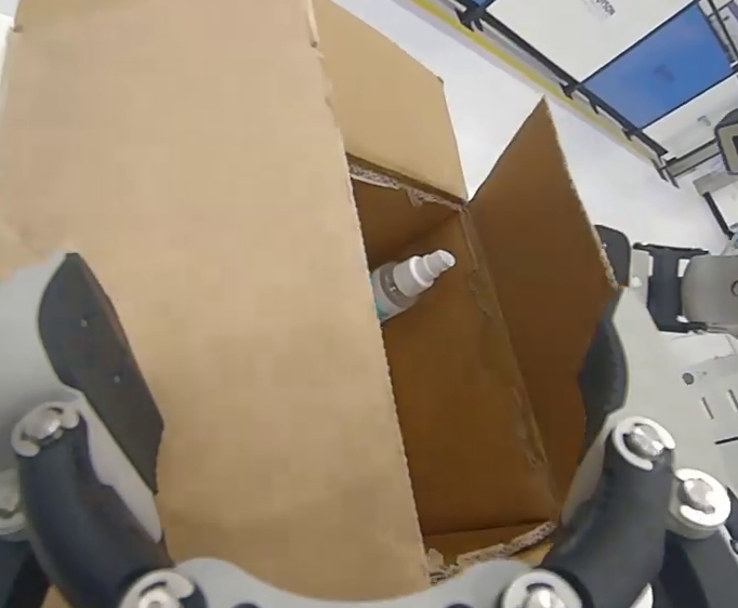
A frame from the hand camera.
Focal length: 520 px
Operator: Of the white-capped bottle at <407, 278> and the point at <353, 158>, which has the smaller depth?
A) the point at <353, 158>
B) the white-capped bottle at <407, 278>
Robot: A)
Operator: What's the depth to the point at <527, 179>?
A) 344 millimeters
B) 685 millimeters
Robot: A)
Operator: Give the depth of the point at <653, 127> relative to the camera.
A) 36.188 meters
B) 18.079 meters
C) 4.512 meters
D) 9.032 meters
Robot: C)
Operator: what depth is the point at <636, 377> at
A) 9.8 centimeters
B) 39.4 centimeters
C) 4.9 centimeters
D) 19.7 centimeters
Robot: A)
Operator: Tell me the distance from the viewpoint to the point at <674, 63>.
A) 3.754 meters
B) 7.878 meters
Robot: A)
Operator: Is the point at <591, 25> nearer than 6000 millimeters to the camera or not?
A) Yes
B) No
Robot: A)
